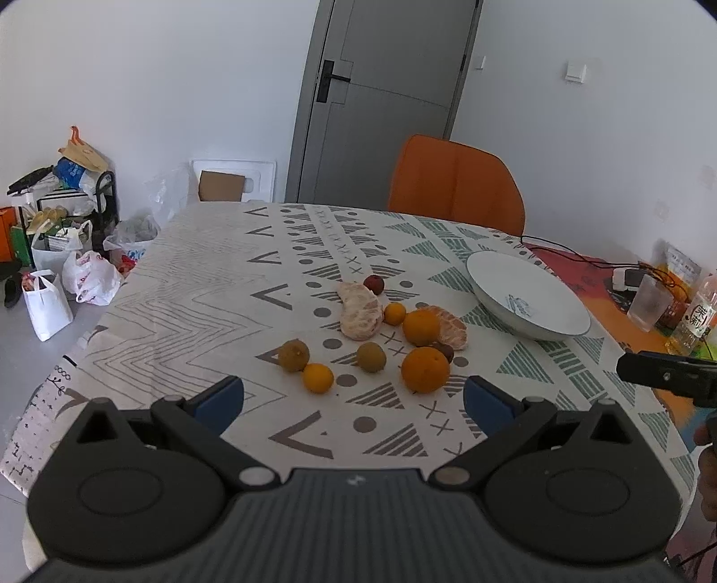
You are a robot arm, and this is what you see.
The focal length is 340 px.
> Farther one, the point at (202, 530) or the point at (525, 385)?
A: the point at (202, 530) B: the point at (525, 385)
B
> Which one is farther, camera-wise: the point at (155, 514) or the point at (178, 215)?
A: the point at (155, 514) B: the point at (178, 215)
B
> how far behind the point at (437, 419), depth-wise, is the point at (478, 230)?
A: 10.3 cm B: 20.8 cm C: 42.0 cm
C
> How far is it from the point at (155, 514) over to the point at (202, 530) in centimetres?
1.0 cm
